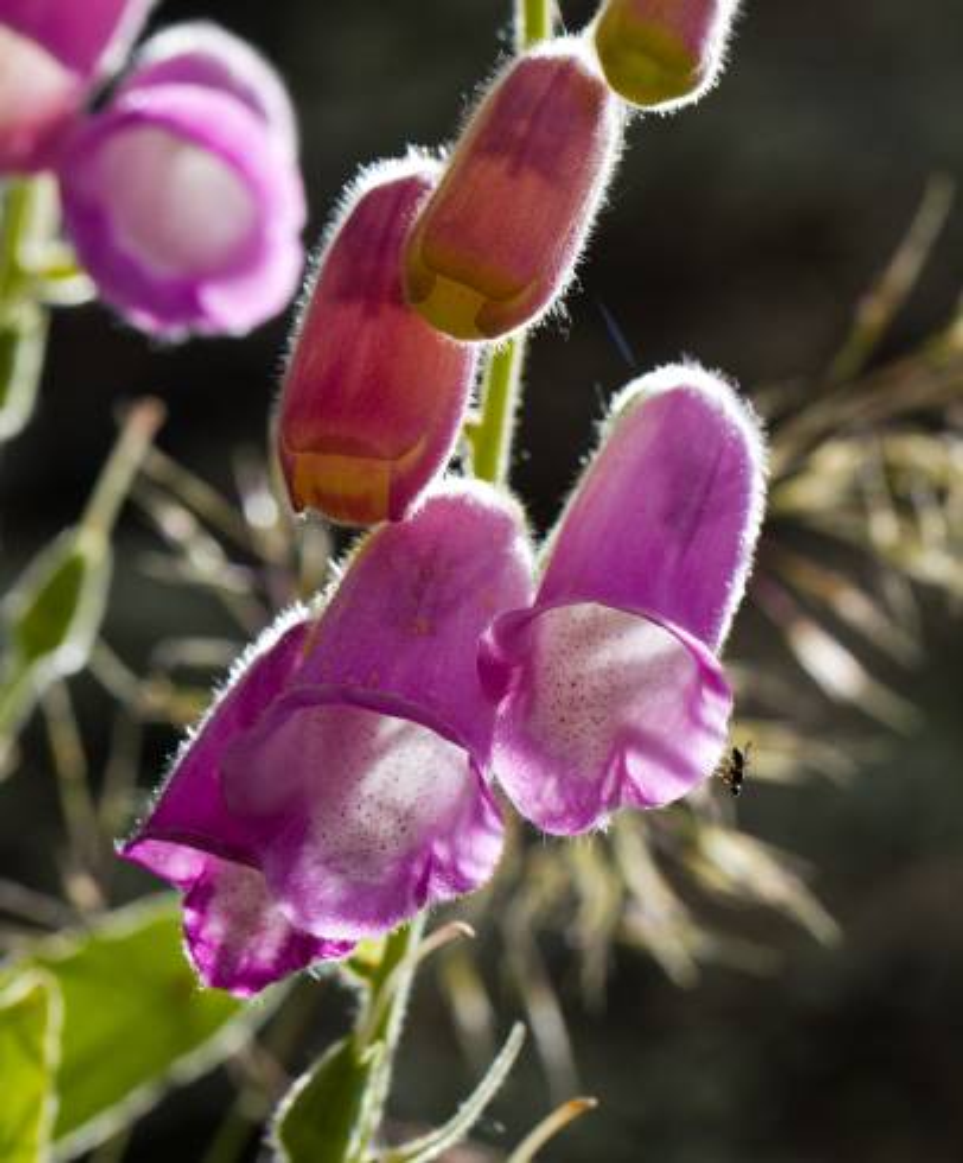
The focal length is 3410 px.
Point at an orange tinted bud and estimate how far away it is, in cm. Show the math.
Location: (368, 369)
Edges: (359, 520), (387, 164)
Size in pixels = √((387 − 359)² + (520 − 164)²) = 357 px
Real size ≈ 3.3 cm
Depth = focal length × real size ÷ size in pixels = 3410 × 3.3 ÷ 357 = 31.5 cm
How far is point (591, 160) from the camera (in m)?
0.320
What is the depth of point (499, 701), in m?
0.316
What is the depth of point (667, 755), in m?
0.312
